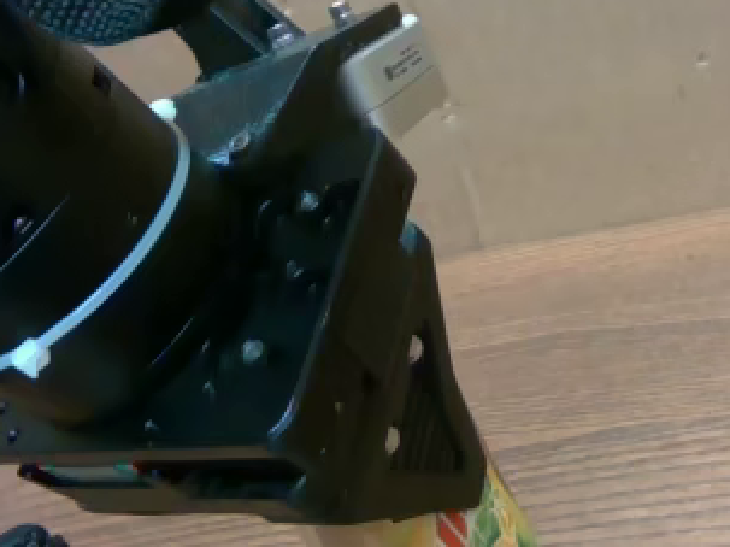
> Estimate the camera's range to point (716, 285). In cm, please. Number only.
47.4
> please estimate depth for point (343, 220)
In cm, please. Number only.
14.0
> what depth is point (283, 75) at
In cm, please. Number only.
16.7
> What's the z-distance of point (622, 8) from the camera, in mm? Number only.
525
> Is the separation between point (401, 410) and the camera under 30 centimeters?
Yes
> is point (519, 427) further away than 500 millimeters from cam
No
